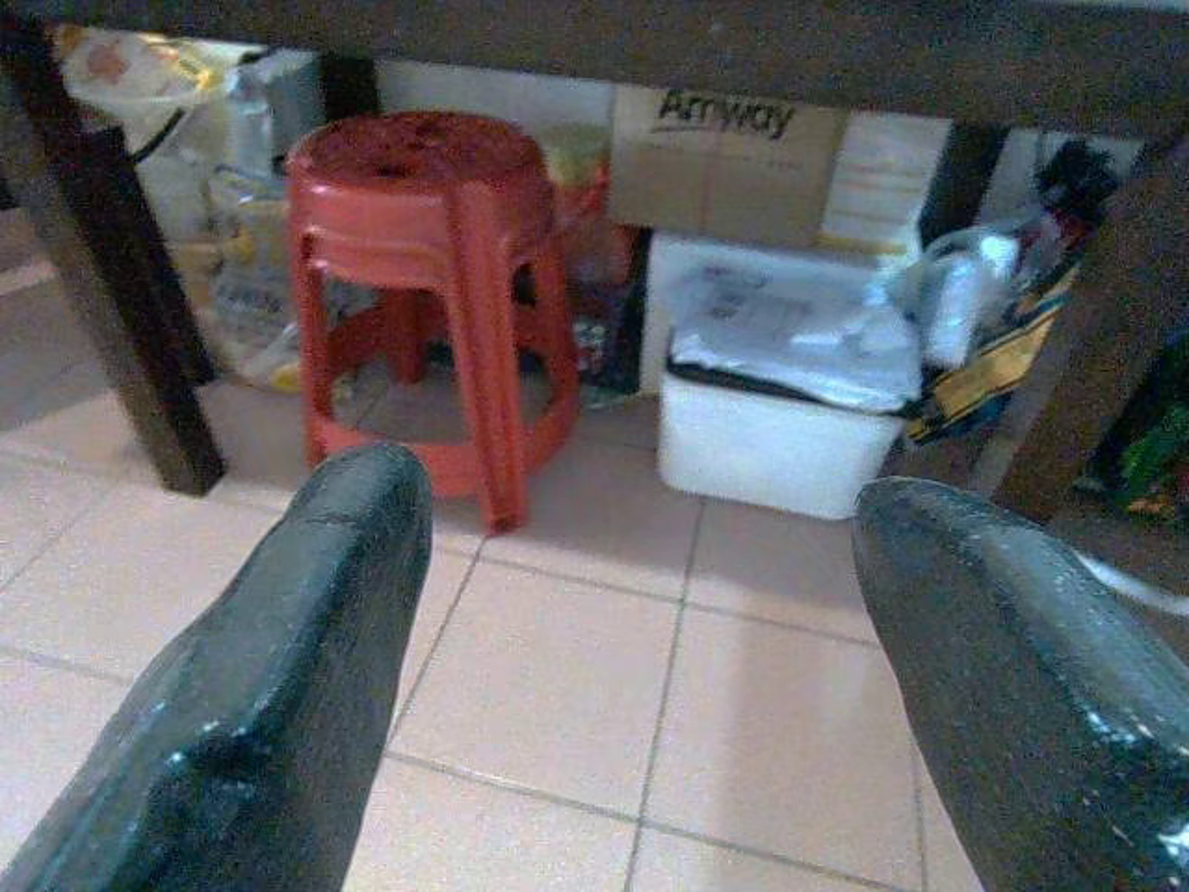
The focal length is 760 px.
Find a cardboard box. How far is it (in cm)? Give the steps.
Position in the image: (719, 166)
Opposite edges: (612, 153), (828, 179)
Apparent size = sqrt((828 - 612)^2 + (179 - 153)^2) = 218 px
Real size: about 29.5 cm
Distance from the camera = focal length * real size / apparent size = 760 * 29.5 / 218 = 102.8 cm
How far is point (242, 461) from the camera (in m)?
1.105
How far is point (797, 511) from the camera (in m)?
1.073
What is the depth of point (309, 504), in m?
0.079
